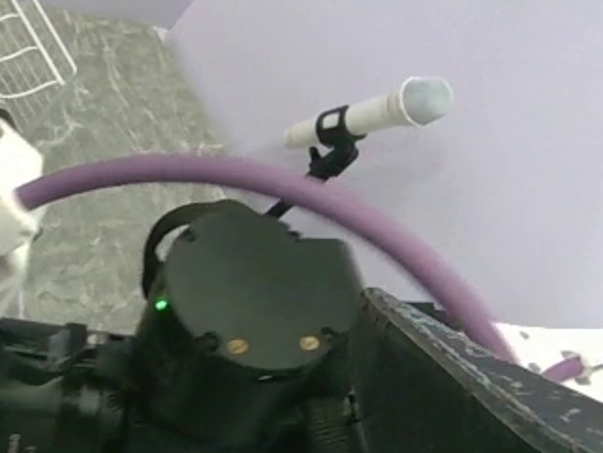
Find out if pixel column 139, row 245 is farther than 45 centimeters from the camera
yes
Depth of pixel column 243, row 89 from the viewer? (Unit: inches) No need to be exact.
Depth: 44 inches.
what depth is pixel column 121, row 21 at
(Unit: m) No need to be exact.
Approximately 1.09 meters.
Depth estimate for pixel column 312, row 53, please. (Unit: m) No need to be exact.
Close to 1.05 meters.
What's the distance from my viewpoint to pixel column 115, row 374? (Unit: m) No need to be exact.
It's about 0.28 meters away.
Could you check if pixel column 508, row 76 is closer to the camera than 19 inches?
no
